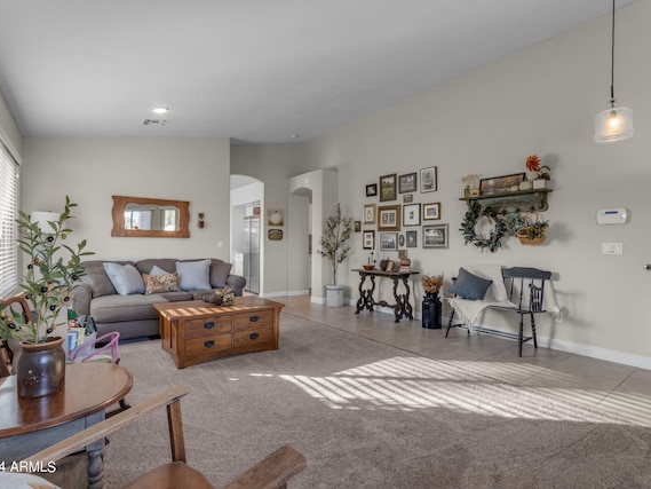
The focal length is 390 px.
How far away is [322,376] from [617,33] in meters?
4.33

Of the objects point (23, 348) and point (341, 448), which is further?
point (341, 448)

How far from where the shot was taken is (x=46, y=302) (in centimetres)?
161

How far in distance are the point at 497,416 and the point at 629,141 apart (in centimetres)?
297

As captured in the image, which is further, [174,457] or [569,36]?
[569,36]

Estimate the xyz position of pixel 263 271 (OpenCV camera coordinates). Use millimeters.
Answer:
(-1262, 565, 8038)

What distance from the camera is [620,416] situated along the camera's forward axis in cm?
254

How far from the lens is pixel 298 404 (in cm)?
280

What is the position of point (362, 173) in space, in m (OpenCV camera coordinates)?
(0.66, -1.26, 6.87)

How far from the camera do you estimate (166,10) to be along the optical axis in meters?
2.95

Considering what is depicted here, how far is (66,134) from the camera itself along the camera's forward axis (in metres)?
5.84

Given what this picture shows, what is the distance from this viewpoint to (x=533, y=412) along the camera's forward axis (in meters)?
2.62

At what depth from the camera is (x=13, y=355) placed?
242 cm

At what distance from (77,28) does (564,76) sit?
4.62 meters

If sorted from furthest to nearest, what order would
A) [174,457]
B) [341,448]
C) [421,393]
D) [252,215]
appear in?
[252,215], [421,393], [341,448], [174,457]

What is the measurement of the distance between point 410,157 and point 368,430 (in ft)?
14.6

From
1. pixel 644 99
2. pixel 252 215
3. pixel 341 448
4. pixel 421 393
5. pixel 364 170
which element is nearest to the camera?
pixel 341 448

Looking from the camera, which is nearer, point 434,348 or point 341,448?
point 341,448

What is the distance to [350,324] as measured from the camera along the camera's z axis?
545 cm

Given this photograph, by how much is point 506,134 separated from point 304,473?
436cm

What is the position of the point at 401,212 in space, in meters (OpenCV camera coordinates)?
(1.20, -0.51, 6.10)

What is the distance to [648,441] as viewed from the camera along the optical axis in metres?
2.22

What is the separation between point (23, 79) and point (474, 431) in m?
4.98
